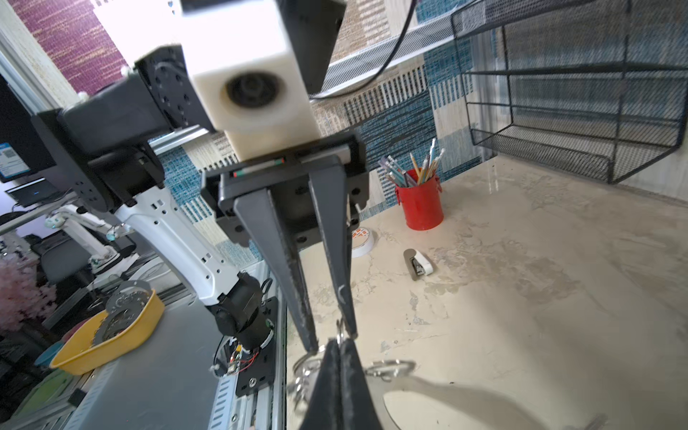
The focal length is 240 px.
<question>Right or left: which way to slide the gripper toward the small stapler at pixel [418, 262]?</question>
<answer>right</answer>
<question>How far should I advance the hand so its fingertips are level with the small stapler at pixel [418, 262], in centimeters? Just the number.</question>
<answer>32.9</answer>
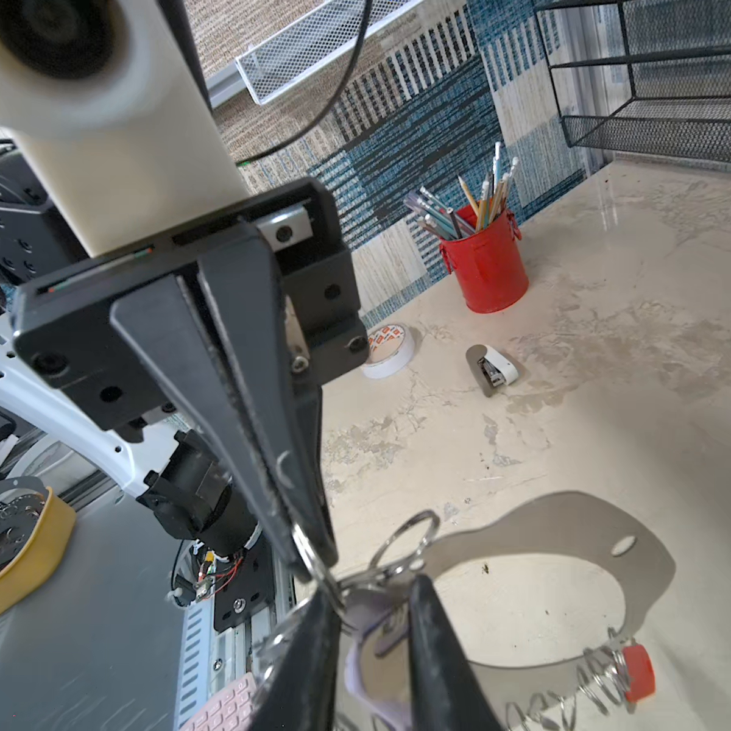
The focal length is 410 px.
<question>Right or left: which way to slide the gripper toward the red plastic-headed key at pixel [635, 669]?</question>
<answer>right</answer>
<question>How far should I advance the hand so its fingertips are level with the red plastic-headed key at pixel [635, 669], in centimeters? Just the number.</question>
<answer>8.8</answer>
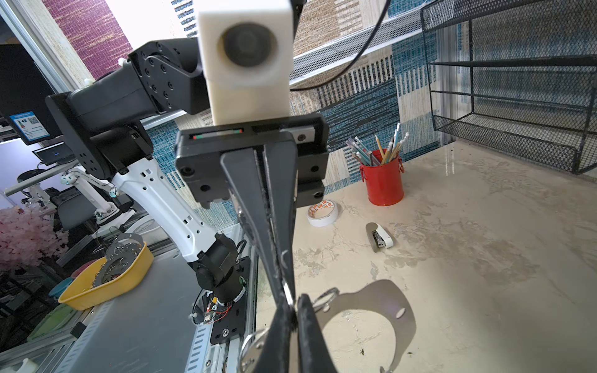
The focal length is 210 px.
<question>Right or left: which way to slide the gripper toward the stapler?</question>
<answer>right</answer>
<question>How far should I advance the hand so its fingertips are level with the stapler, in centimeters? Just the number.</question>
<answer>29.9</answer>
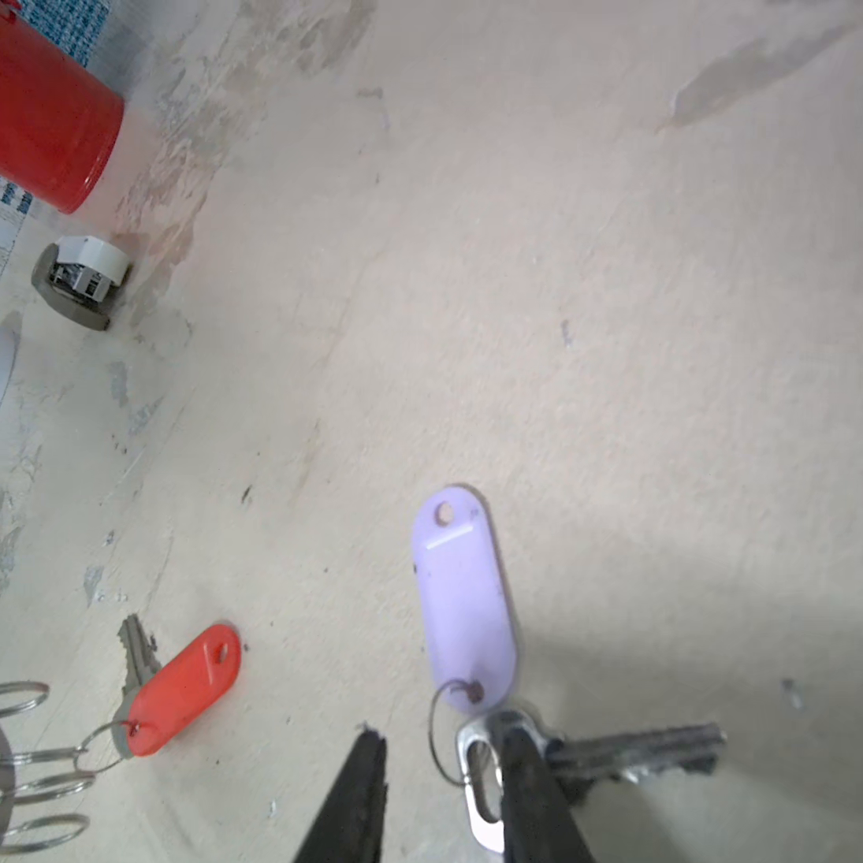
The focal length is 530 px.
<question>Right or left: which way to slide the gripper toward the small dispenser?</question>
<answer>left</answer>
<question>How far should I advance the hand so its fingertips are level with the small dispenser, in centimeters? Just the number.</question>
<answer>22.8</answer>
